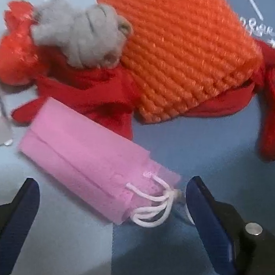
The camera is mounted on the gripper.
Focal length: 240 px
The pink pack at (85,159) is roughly 4.2 cm across.
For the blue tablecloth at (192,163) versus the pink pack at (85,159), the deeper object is the blue tablecloth.
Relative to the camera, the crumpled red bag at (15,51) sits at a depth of 15.9 cm.
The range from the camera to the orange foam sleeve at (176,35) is 15.5 cm.
